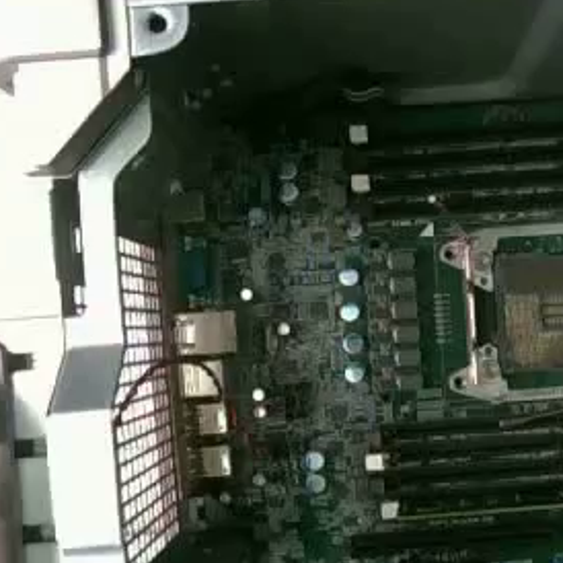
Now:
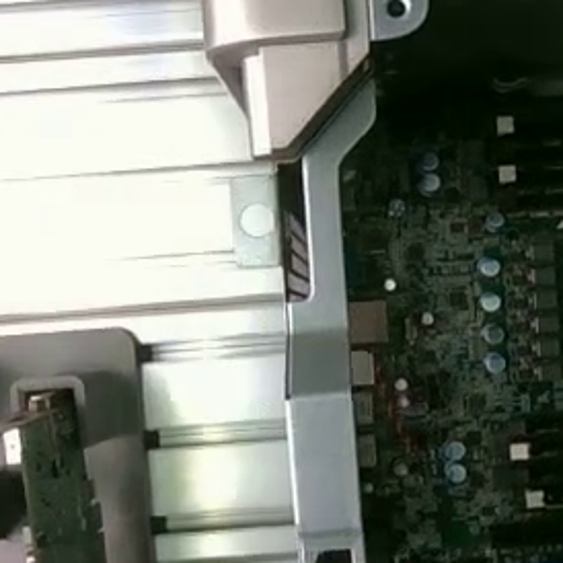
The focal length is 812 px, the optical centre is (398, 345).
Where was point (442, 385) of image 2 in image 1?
[301, 395]
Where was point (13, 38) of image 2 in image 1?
out of view
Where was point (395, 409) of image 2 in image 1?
[254, 419]
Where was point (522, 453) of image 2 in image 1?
[378, 464]
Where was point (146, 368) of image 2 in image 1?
[17, 378]
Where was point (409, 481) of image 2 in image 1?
[271, 491]
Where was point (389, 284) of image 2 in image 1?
[245, 294]
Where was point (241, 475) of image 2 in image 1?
hidden
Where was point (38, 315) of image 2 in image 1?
out of view
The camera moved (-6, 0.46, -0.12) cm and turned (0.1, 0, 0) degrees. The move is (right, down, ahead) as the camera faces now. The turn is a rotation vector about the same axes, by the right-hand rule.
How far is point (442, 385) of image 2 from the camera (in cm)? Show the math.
Match in image 1: (301, 395)
Lens distortion: small
With the camera's turn undone = (301, 395) rotated by (-0.1, 0, 0) degrees = (301, 396)
Parallax in x = 301 - 442 = -141 px
Pixels from centre = 301 - 398 = -97 px
Depth = (focal length × move right - pixels from centre × move ahead) / parallax = (812 × (-6) - (-97) × (-0.12)) / (-141) = (-4872 - 11.64) / (-141) = -4883.64 / (-141) = 34.6 cm
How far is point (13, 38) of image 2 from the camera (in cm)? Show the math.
Match in image 1: out of view, so can't triangulate
Depth ≈ 36.4 cm
